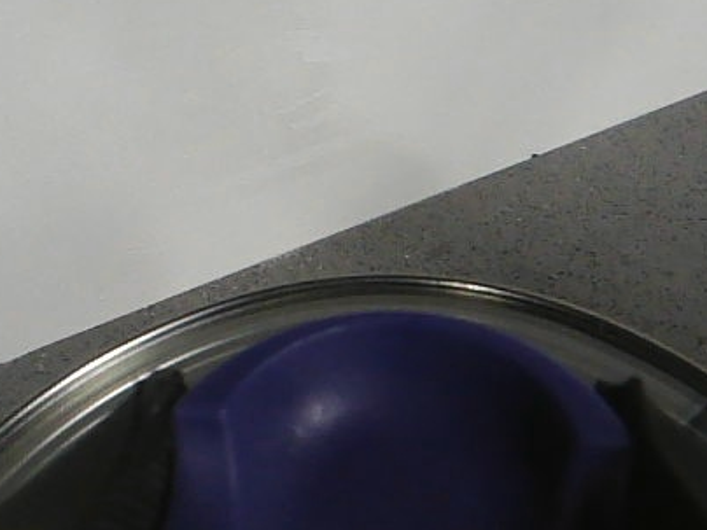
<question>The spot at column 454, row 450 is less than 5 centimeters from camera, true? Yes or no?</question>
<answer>No</answer>
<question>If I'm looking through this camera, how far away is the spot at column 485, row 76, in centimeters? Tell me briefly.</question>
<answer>The spot at column 485, row 76 sits 42.9 centimeters from the camera.</answer>
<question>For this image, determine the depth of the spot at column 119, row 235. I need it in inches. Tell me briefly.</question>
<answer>The camera is separated from the spot at column 119, row 235 by 14.7 inches.</answer>
